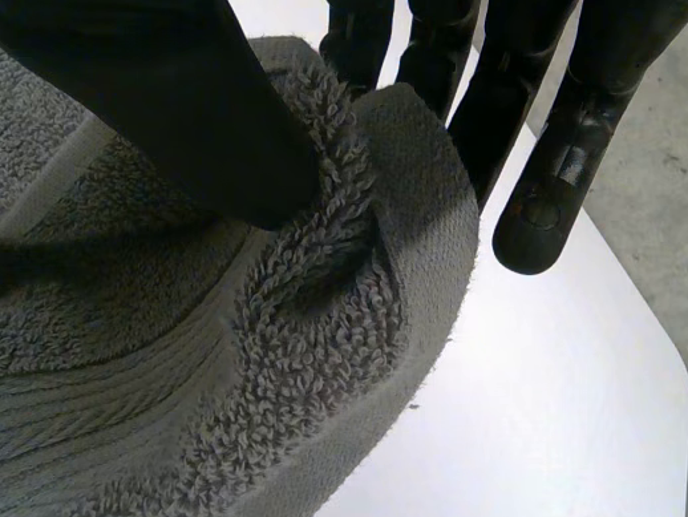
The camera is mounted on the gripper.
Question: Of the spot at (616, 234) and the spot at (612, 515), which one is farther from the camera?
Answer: The spot at (616, 234).

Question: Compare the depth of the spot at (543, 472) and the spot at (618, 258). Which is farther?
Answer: The spot at (618, 258).

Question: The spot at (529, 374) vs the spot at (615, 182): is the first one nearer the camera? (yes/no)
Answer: Yes.

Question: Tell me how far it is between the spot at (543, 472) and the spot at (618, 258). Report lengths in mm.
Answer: 393 millimetres.

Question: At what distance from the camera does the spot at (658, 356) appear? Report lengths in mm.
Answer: 556 millimetres.

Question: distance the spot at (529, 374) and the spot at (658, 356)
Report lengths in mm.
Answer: 306 millimetres.

